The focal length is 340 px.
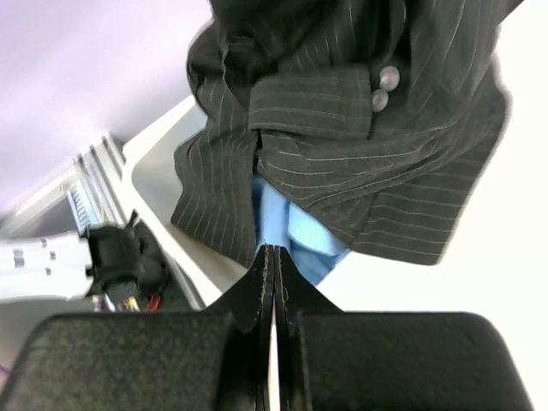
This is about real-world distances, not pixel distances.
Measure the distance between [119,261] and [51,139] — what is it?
332mm

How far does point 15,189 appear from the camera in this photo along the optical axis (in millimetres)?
622

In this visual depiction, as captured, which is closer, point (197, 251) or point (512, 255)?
point (197, 251)

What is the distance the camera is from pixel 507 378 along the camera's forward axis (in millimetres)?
30

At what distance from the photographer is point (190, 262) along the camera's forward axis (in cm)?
33.2

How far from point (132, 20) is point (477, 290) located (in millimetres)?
619

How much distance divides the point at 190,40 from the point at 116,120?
0.674 feet

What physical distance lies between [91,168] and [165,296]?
310 mm

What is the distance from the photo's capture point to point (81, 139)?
24.57 inches

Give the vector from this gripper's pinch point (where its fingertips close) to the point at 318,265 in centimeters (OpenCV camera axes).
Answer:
(4.5, 3.9, 19.8)

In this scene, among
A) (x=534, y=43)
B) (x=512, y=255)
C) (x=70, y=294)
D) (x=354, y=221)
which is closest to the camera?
(x=354, y=221)

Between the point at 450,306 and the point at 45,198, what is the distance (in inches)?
28.02

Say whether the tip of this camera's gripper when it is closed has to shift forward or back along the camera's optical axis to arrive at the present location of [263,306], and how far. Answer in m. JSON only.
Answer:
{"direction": "back", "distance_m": 0.067}

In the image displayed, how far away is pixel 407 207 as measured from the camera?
0.300 m

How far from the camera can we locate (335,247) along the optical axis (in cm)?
32.1

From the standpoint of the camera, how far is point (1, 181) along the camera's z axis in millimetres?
592

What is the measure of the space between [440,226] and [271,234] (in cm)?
15.6

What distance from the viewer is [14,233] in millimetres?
630

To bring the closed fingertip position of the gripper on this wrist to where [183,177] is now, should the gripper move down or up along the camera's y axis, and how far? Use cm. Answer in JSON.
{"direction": "up", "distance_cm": 5.2}

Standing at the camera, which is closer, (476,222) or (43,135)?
(476,222)

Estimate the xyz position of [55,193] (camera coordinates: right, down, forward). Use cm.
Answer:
(-42.7, -3.1, 63.7)

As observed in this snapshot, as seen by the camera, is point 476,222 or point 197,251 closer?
point 197,251

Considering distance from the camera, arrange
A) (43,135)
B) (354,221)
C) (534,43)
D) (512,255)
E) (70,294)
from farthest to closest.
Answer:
1. (43,135)
2. (534,43)
3. (512,255)
4. (70,294)
5. (354,221)

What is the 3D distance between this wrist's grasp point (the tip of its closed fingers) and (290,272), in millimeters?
42

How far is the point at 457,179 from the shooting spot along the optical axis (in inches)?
11.78

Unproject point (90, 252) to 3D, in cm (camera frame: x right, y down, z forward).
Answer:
(-22.2, 5.1, 39.4)

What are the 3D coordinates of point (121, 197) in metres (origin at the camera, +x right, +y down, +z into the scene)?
(-0.278, -0.021, 0.594)
